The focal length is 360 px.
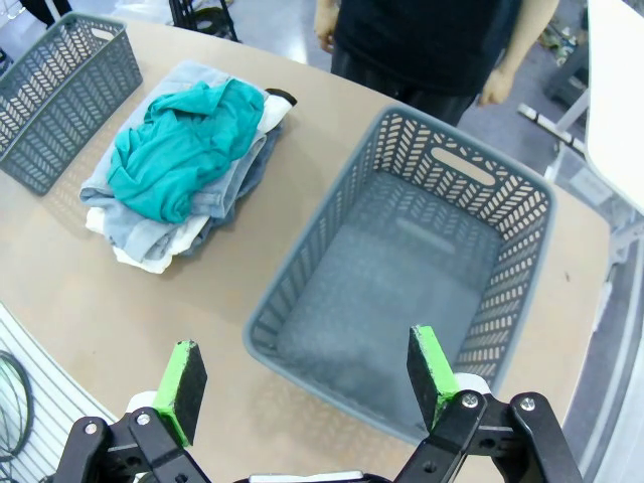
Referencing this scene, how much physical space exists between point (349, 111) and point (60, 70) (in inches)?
23.00

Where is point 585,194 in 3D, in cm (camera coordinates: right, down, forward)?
(132.4, -27.8, 149.8)

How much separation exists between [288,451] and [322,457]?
0.040m

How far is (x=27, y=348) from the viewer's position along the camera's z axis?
52.5 centimetres

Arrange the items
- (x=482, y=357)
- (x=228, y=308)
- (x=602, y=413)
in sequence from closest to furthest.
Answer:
(x=482, y=357) < (x=228, y=308) < (x=602, y=413)

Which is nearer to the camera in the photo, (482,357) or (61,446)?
(482,357)

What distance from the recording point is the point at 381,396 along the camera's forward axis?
392 mm

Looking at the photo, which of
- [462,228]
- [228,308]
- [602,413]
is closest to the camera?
[228,308]

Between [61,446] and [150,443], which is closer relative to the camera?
[150,443]

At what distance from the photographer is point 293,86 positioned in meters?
0.547

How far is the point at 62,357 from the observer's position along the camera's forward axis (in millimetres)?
395

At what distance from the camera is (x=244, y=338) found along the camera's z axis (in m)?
0.292

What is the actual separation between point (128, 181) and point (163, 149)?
0.049 meters

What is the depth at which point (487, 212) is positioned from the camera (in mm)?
447

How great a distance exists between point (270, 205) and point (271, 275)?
9.4 cm

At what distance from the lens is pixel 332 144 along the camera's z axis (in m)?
0.509

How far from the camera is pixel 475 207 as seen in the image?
0.453 metres

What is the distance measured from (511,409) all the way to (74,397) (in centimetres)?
68.0

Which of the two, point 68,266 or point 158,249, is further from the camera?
point 68,266

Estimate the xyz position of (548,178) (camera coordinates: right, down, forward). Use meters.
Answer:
(1.009, -0.317, 1.397)

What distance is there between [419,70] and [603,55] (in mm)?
596

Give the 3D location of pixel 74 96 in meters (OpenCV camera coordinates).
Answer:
(-0.375, -0.233, 0.430)

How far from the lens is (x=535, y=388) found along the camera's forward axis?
39.7 cm
